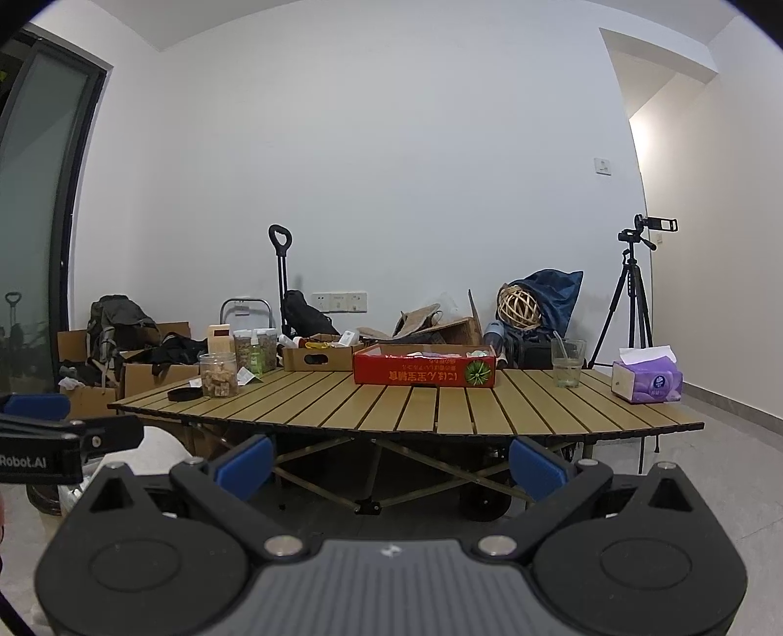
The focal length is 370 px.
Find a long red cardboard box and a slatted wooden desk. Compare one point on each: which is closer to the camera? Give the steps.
Long red cardboard box: at (424, 371), depth ≈ 81.8 cm
Slatted wooden desk: at (416, 406), depth ≈ 66.0 cm
Depths: 66.0 < 81.8
Answer: slatted wooden desk
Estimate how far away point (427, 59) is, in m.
1.420
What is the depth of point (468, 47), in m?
1.381
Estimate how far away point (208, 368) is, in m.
0.712
